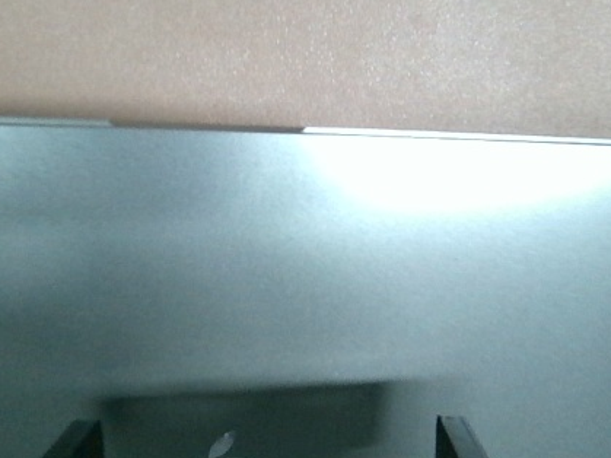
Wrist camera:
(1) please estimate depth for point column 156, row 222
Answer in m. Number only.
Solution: 0.160
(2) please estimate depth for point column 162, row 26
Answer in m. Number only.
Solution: 0.155
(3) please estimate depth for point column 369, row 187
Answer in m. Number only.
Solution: 0.167
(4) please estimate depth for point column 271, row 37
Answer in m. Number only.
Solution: 0.160
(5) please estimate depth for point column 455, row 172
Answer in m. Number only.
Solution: 0.170
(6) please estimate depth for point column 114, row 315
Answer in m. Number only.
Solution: 0.163
